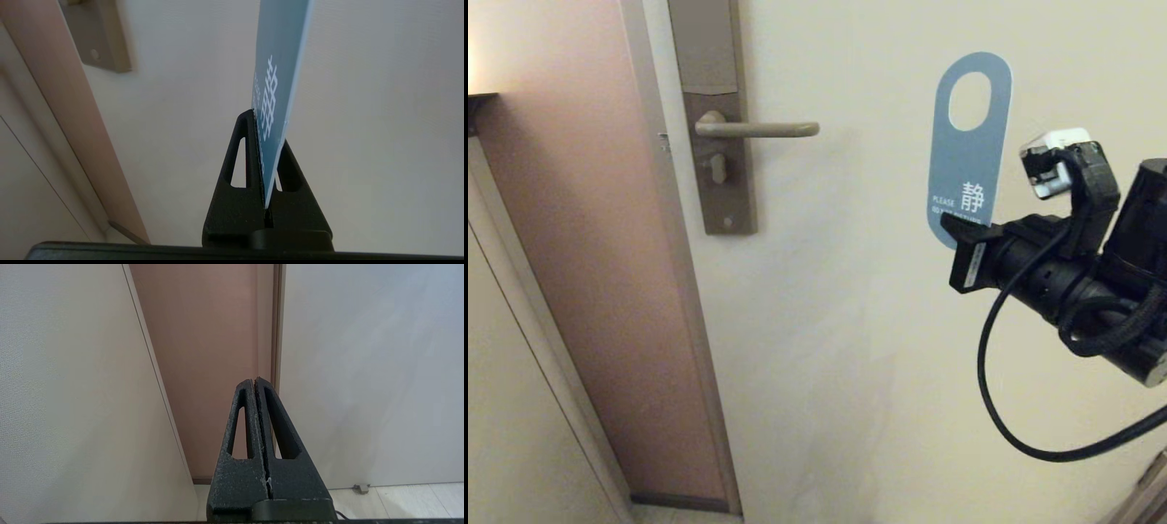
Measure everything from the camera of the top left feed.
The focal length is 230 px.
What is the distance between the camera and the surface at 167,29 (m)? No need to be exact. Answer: 0.24 m
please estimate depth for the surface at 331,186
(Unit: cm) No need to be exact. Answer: 24 cm
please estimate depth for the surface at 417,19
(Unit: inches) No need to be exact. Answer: 6 in
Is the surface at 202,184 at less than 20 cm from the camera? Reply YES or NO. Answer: NO
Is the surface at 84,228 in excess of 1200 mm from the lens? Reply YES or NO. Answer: NO
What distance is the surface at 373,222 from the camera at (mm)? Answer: 235 mm
